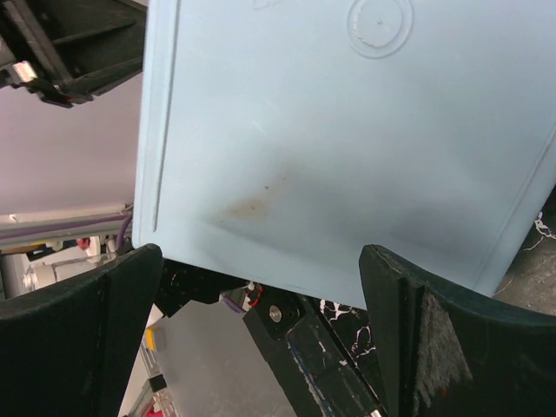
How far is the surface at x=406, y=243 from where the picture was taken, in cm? The surface at x=406, y=243 sits about 14.2 centimeters away.
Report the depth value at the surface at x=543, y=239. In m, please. I'd estimate 0.207 meters.
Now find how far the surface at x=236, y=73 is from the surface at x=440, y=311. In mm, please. Looks like 111 millimeters.
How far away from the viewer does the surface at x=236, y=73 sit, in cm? Approximately 13.5 centimeters.
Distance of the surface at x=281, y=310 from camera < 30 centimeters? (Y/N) N
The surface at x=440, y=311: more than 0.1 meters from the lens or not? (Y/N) N
